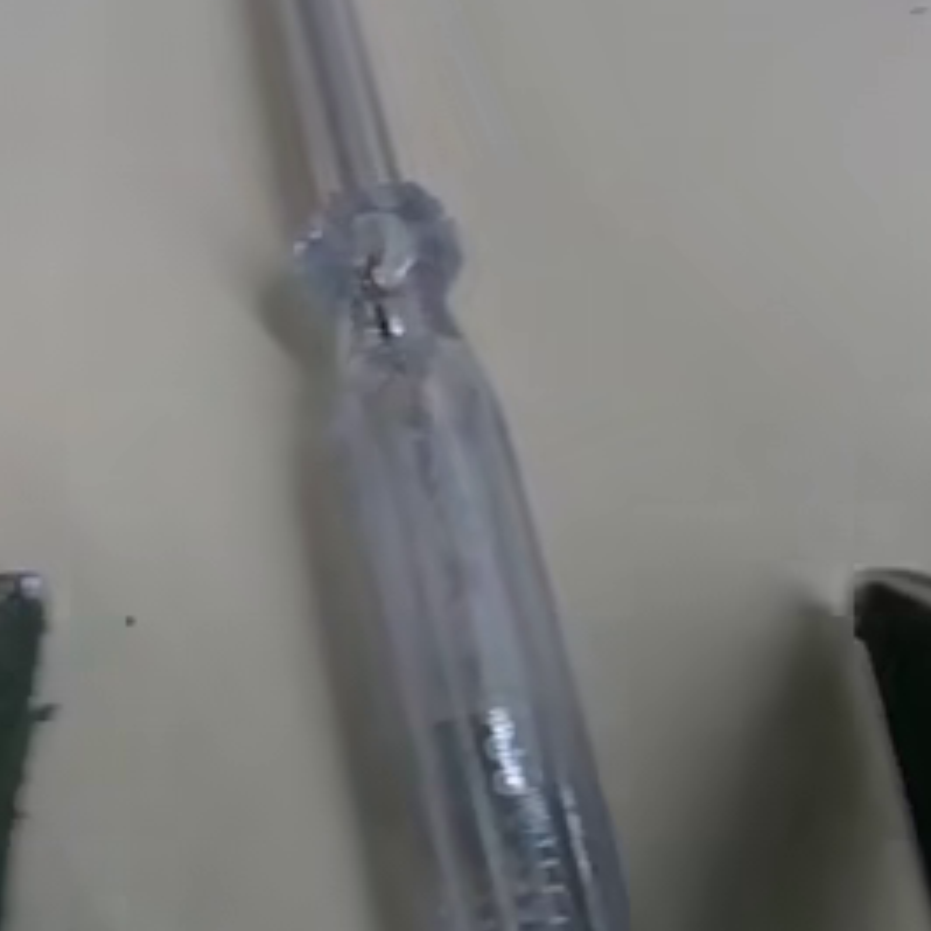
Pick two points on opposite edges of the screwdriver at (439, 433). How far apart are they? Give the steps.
Physical size ≈ 1.3 cm
Opposite edges: (337, 459), (503, 418)
Apparent size = √((503 − 337)² + (459 − 418)²) = 171 px
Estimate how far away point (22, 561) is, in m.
0.100
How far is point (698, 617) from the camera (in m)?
0.101
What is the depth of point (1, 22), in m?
0.115
